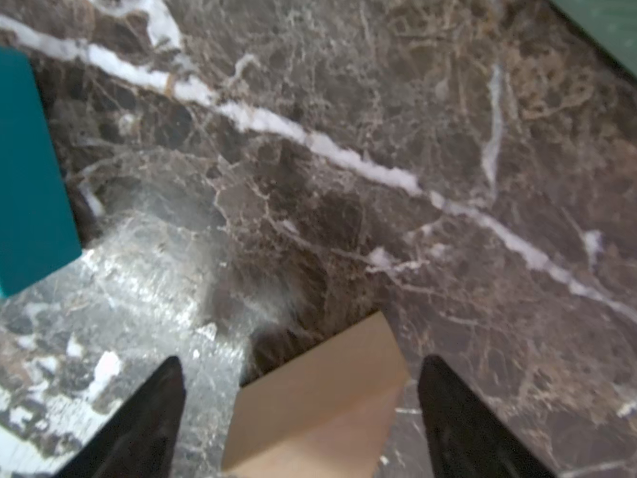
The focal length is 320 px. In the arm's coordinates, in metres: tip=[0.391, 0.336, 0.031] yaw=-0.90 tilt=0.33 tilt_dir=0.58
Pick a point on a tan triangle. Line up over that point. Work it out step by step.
Tan triangle: at (317, 412)
Spot straight below the gripper: (301, 349)
Error right in the picture ≈ 0.004 m
Error up in the picture ≈ -0.006 m
Picture right, in the arm's axes = (cos(yaw), sin(yaw)) = (cos(-0.90), sin(-0.90)) = (0.622, -0.783)
Picture up, in the arm's axes = (-sin(yaw), cos(yaw)) = (0.783, 0.622)
Move = error right * picture right + error up * picture up = 0.004 * (0.622, -0.783) + (-0.006) * (0.783, 0.622) = (-0.002, -0.007) m
Goal = tip + move = (0.391, 0.336) + (-0.002, -0.007) = (0.389, 0.329) m
Distance to move = sqrt((-0.002)^2 + (-0.007)^2) = 0.007 m
Already lined up (within 0.02 m)? 0.007 < 0.02, so yes
